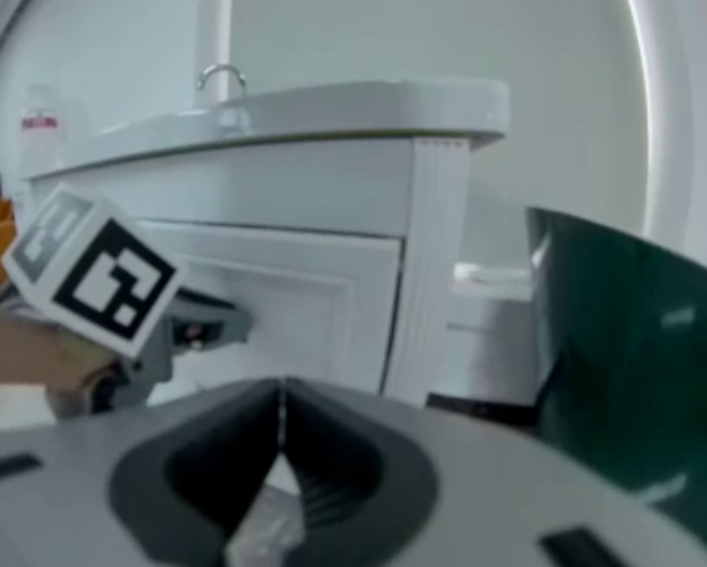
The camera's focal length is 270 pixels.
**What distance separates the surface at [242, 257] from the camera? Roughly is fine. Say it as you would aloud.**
twenty-four centimetres

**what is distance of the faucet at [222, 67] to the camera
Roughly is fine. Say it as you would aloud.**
fifty-four centimetres

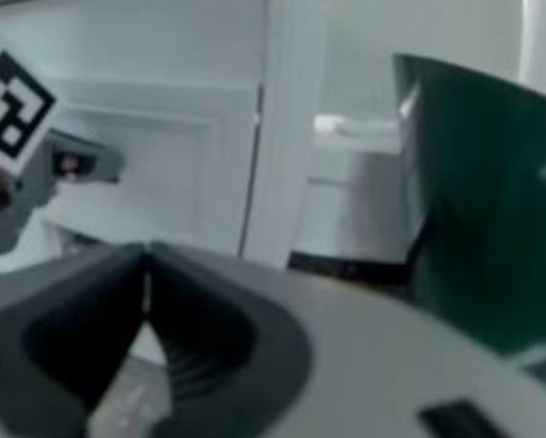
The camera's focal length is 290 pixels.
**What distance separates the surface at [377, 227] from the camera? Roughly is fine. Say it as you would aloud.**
ninety-seven centimetres

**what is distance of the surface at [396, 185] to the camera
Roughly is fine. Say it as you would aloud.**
eighty-seven centimetres

